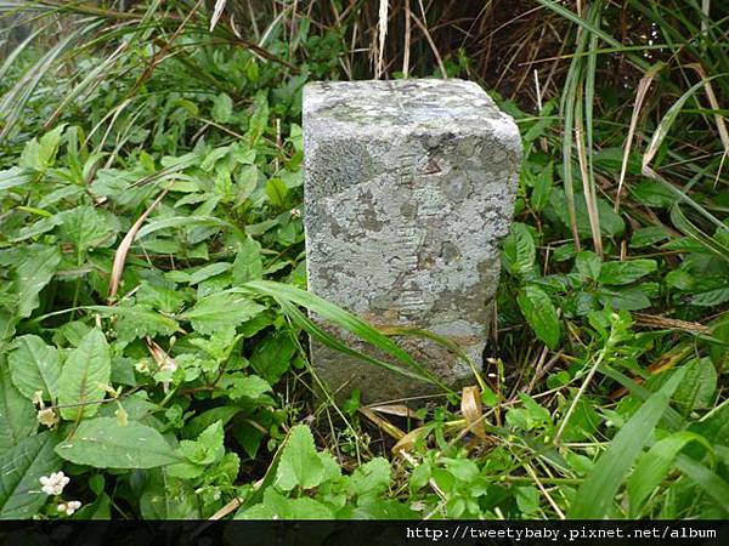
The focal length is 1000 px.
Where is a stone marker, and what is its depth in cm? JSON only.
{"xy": [406, 220], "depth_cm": 70.4}
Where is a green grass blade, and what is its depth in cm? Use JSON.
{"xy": [339, 322], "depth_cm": 68.5}
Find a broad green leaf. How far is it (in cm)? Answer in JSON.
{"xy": [621, 455], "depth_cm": 58.3}
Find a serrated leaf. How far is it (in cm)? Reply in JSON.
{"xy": [117, 445], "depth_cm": 64.1}
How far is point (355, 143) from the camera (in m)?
0.67
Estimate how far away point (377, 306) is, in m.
0.74
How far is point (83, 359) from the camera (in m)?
0.68
